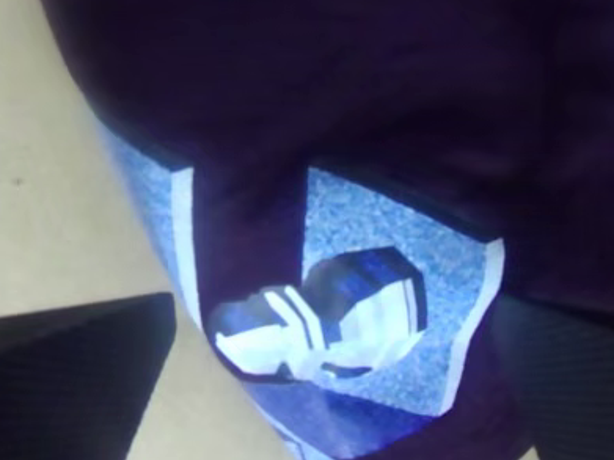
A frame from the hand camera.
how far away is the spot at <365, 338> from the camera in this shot about 11.0 cm
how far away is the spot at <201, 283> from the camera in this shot about 11.2 cm
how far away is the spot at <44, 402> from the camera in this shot about 6.8 cm
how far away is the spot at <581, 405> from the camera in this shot about 7.1 cm
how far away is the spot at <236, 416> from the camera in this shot about 15.7 cm
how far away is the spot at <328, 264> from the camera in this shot about 11.0 cm
